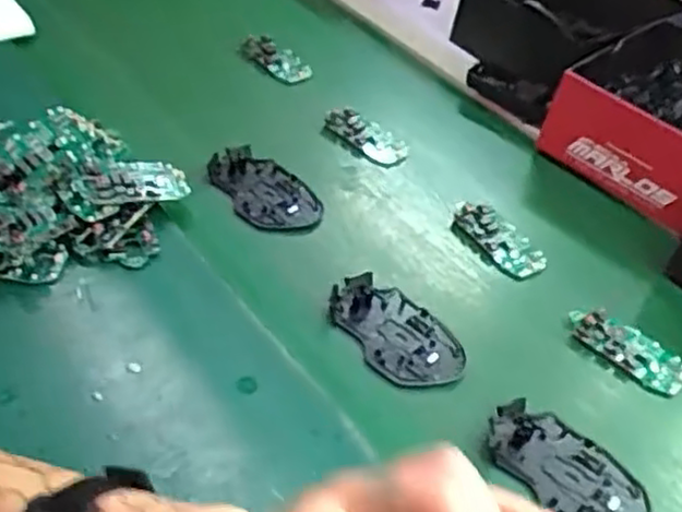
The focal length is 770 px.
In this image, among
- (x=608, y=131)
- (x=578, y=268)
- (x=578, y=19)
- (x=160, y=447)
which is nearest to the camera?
(x=160, y=447)

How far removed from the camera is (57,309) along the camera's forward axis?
58.2cm

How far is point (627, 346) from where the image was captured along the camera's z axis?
62.6cm

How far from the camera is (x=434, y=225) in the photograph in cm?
71.0

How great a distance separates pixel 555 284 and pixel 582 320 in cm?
4.8

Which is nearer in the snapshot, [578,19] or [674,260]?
[674,260]

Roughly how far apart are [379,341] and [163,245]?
194 millimetres

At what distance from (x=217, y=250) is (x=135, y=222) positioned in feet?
0.24

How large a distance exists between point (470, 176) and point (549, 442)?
0.30 m

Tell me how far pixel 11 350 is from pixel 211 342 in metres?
0.14

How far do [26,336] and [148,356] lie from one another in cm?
9.1

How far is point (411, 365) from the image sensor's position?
1.914ft

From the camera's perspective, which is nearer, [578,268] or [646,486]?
[646,486]

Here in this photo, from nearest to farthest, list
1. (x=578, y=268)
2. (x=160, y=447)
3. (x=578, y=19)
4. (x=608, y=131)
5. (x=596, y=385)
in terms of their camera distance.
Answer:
(x=160, y=447) < (x=596, y=385) < (x=578, y=268) < (x=608, y=131) < (x=578, y=19)

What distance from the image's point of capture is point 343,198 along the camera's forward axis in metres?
0.73

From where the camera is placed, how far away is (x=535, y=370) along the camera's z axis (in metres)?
0.60

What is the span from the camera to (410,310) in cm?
62.6

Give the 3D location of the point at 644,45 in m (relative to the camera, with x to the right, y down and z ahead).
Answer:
(0.347, -0.241, 0.890)

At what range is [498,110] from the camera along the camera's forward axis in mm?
877

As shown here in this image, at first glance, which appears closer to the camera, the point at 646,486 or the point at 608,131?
the point at 646,486

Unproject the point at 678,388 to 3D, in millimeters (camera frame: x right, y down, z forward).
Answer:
(264, 103, 607)

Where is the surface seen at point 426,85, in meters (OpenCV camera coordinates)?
(0.099, -0.198, 0.901)

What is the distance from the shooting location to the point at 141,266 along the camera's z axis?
61.6 cm
